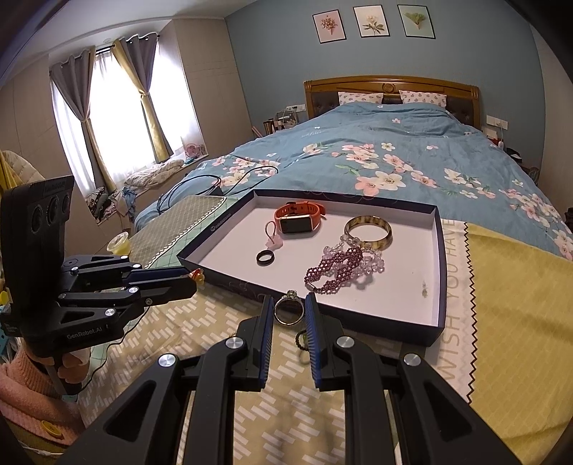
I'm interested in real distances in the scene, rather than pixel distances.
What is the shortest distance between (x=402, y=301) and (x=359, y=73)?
93.34 inches

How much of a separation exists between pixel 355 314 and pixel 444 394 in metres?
0.113

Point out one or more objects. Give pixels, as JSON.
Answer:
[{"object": "silver ring", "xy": [288, 308]}]

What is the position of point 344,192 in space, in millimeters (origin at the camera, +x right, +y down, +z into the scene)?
(135, -132, 503)

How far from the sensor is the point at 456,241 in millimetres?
225

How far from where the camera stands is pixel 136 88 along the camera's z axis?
152.2cm

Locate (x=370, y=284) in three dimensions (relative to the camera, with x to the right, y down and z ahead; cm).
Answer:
(8.4, 3.8, 21.0)

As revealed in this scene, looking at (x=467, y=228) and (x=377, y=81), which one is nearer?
(x=467, y=228)

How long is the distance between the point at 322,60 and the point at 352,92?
0.531m

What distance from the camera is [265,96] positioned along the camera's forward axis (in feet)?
7.536

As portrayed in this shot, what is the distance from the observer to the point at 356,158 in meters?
0.630

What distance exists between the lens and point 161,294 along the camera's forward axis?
0.446 feet

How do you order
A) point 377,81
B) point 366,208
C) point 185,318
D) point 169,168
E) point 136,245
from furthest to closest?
1. point 169,168
2. point 377,81
3. point 136,245
4. point 366,208
5. point 185,318

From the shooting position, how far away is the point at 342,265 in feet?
0.745

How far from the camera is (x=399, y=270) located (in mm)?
215

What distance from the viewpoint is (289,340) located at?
183 millimetres

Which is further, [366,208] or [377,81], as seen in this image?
[377,81]

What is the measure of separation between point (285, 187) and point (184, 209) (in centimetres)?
26.3
